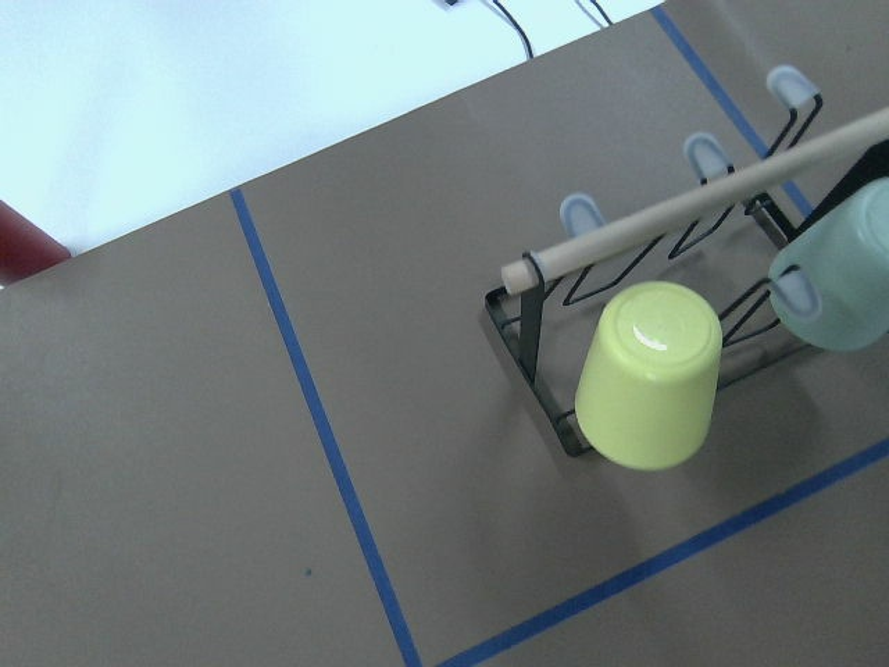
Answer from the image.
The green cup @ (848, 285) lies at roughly 34.0 cm from the camera.
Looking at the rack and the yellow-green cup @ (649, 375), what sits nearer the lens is the yellow-green cup.
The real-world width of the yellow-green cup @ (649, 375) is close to 6.6 cm.
